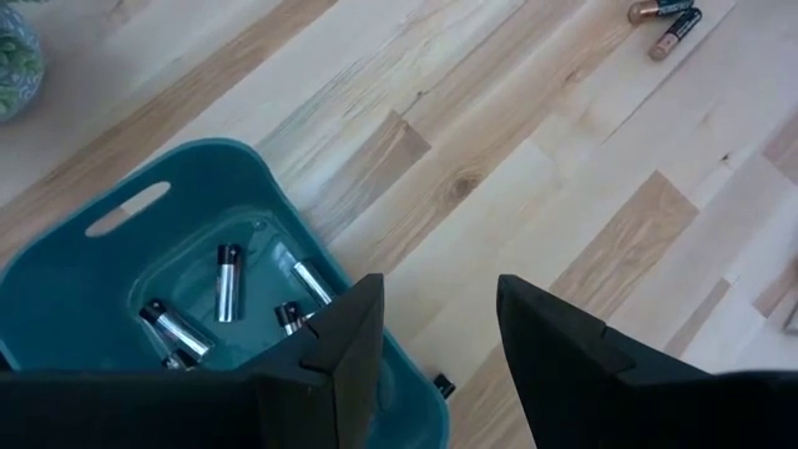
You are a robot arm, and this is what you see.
Compute the x-y correction (gripper frame, no approach) needed to point the gripper at the dark-and-copper cylindrical battery at (680, 29).

right: 20.7 cm, then up: 9.6 cm

Relative to the gripper, how far over to the left or right is the black-and-copper battery at (228, 253)?

left: 12.7 cm

What's the forward offset of the black-and-copper battery at (228, 253) from the fingertips along the tool axis?

approx. 14.9 cm

If the hand keeps moving straight where it points, how far until the fingertips are level with the dark-and-copper cylindrical battery at (680, 29)?

approx. 25.4 cm

